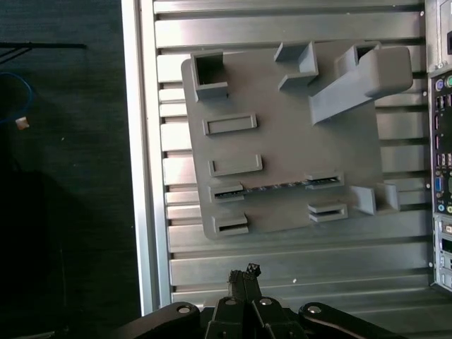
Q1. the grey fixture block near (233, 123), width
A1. Around 18 mm.

